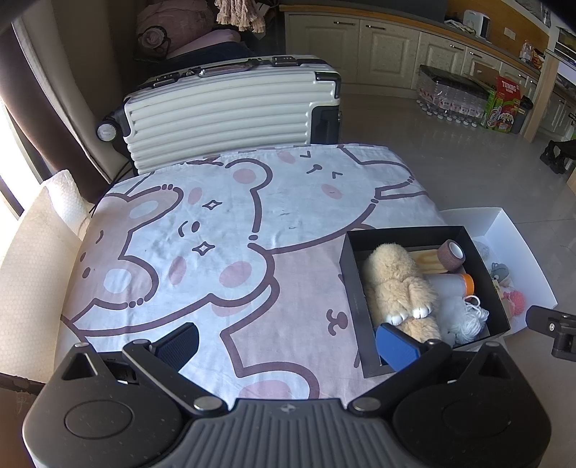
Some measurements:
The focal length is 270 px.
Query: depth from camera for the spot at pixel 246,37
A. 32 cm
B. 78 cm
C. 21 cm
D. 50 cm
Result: B. 78 cm
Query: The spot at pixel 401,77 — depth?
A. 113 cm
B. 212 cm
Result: A. 113 cm
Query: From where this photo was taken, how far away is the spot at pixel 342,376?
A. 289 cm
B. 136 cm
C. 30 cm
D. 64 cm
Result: C. 30 cm
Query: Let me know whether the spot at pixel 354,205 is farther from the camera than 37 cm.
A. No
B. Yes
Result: B. Yes
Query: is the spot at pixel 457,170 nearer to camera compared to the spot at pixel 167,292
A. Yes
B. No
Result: B. No
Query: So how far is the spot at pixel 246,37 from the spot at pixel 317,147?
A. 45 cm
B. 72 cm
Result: B. 72 cm
